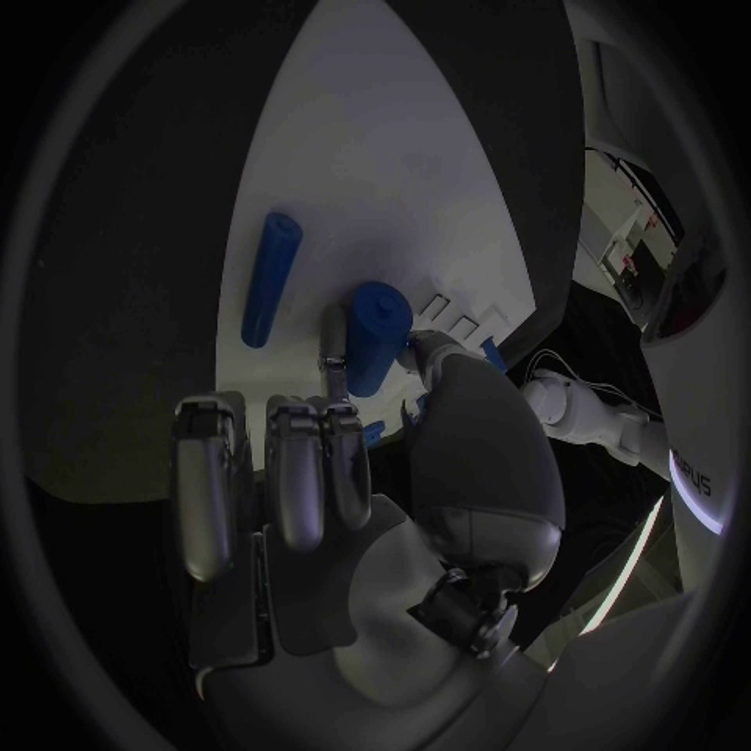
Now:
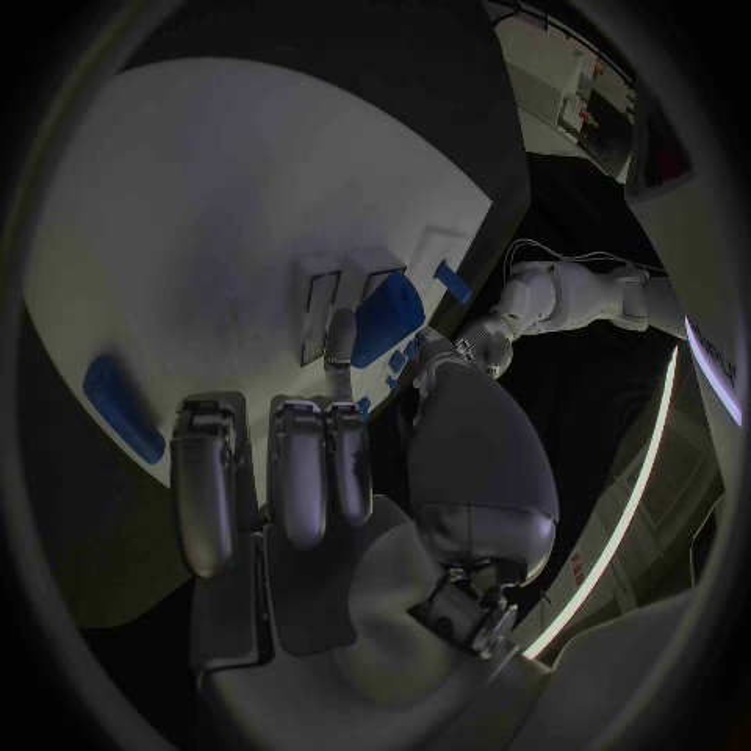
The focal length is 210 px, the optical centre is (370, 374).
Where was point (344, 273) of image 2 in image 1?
[447, 305]
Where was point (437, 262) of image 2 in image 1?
[487, 335]
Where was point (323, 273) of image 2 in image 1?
[440, 296]
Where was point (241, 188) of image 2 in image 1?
[434, 208]
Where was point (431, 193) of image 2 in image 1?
[505, 282]
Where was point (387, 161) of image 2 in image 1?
[496, 248]
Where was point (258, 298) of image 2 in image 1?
[395, 283]
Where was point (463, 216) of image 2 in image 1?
[515, 310]
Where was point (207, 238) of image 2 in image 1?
[403, 219]
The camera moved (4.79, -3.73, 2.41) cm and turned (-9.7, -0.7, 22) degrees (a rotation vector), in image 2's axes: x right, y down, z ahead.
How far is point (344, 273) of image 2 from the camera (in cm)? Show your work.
Match in image 1: (447, 305)
Lens distortion: too large to triangulate
Depth by eye ≈ 10.9 cm
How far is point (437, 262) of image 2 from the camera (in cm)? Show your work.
Match in image 1: (487, 335)
Lens distortion: too large to triangulate
Depth by eye ≈ 20.2 cm
